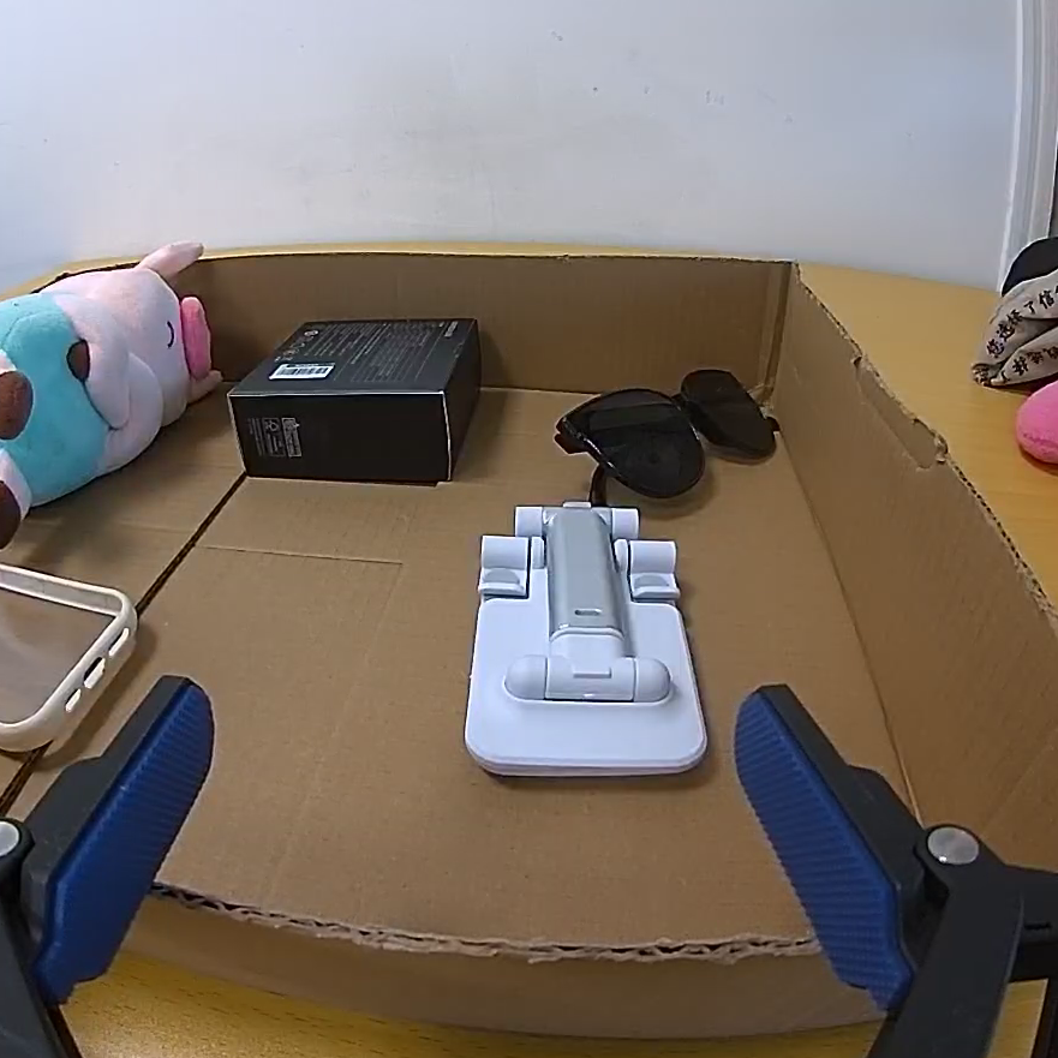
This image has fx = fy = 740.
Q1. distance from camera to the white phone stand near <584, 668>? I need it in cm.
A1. 18 centimeters

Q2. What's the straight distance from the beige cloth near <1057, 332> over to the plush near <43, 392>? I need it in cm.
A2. 61 centimeters

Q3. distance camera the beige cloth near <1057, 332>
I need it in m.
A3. 0.39 meters

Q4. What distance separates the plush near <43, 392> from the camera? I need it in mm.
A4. 269 millimeters

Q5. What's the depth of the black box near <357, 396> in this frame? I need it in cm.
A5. 30 centimeters

